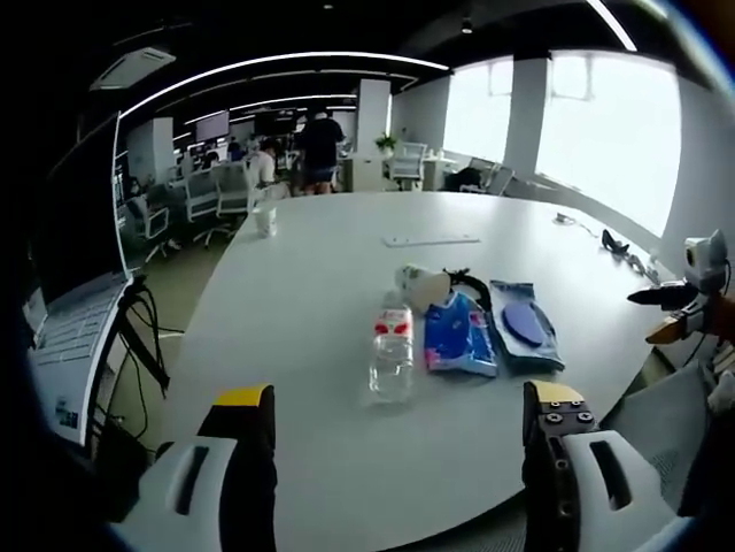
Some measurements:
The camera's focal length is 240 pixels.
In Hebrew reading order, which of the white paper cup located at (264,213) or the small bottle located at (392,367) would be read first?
The small bottle.
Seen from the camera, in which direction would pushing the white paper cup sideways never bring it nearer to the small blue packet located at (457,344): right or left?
Left.
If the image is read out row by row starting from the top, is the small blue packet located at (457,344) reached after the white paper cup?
Yes.
